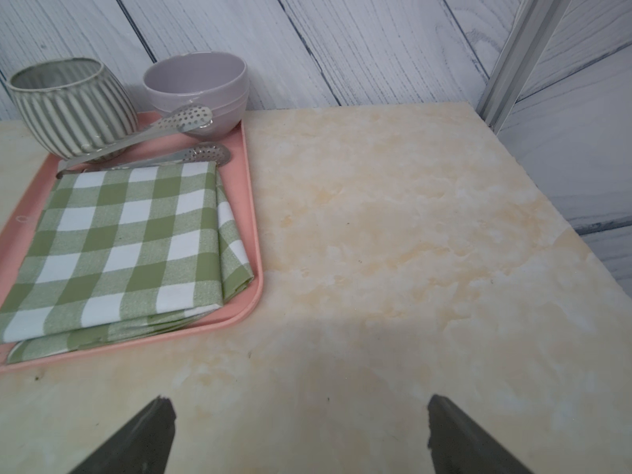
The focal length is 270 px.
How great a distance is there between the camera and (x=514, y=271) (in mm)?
221

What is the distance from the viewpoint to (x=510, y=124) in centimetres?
39.0

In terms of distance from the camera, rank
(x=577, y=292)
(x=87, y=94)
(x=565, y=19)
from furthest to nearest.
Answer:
(x=565, y=19) → (x=87, y=94) → (x=577, y=292)

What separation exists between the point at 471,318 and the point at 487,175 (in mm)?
166

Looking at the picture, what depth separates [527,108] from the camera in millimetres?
373

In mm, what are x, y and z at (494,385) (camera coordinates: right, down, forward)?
(111, 87, 167)

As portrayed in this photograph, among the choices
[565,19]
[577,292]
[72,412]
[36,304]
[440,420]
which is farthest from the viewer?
[565,19]

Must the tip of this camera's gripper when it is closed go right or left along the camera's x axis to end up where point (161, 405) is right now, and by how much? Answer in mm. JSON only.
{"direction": "left", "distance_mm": 46}

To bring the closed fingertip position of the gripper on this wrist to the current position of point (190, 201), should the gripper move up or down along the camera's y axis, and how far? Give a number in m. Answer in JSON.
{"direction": "up", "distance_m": 0.083}

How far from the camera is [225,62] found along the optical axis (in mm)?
328

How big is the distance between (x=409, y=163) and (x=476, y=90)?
0.185 metres

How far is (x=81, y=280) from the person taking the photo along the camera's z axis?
0.597 feet

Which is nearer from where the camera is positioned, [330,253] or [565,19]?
[330,253]

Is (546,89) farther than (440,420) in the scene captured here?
Yes

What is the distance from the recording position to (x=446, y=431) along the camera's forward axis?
0.262 feet

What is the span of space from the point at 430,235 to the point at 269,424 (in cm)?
18.7

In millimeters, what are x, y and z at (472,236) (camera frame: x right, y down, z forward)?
(136, 0, 242)

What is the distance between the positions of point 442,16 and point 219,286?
1.268 ft

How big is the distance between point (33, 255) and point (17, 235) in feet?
0.162

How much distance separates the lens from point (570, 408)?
162mm

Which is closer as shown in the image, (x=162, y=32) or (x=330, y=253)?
(x=330, y=253)

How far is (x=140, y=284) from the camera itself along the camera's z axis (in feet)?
0.587

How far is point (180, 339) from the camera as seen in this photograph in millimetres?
175

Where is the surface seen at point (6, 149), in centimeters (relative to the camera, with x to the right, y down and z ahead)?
(-37.5, -9.9, 30.6)

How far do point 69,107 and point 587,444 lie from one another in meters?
0.456

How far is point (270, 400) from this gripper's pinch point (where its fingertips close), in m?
0.077

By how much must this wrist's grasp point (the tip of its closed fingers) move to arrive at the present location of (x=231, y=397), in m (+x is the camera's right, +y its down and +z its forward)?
(-0.047, 0.036, 0.063)
